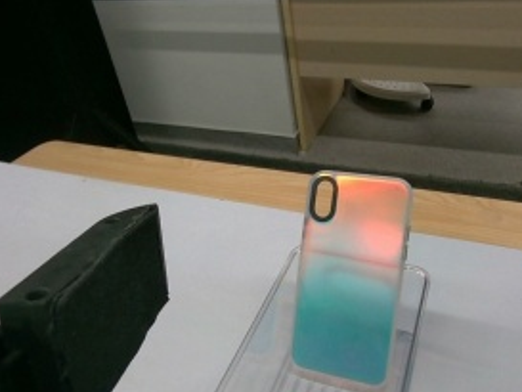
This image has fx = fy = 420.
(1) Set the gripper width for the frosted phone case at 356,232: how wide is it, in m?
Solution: Just about 0.07 meters.
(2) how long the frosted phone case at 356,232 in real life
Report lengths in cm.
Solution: Roughly 14 centimeters at its longest.
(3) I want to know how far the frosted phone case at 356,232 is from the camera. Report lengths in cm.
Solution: Somewhere near 29 centimeters.
